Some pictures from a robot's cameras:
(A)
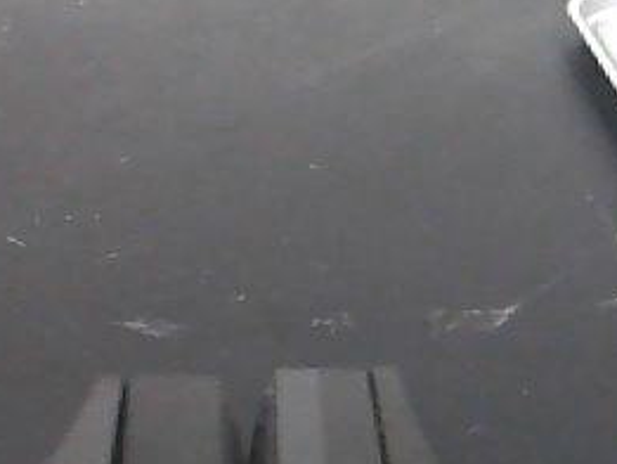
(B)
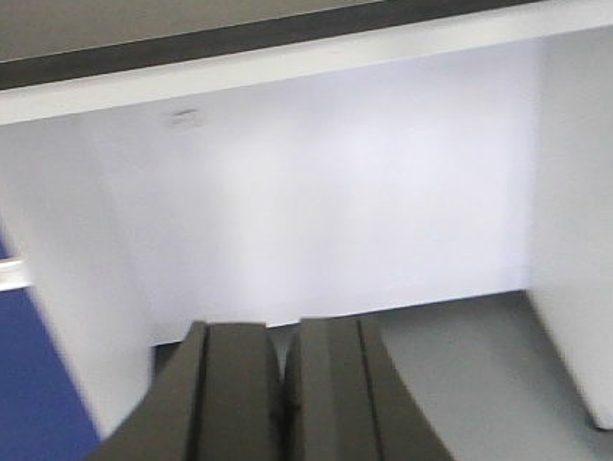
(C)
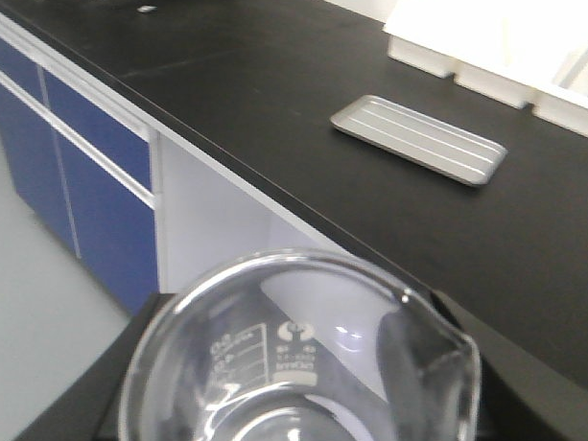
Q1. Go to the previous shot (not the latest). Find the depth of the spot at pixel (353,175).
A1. ~44.1 in.

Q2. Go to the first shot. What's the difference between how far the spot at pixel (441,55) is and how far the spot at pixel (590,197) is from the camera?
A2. ~2.6 in.

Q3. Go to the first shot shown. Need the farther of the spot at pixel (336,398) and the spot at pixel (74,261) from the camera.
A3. The spot at pixel (74,261).

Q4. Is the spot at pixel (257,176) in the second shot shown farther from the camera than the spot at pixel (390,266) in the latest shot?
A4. Yep.

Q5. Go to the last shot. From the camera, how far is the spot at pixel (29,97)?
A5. ~41.9 in.

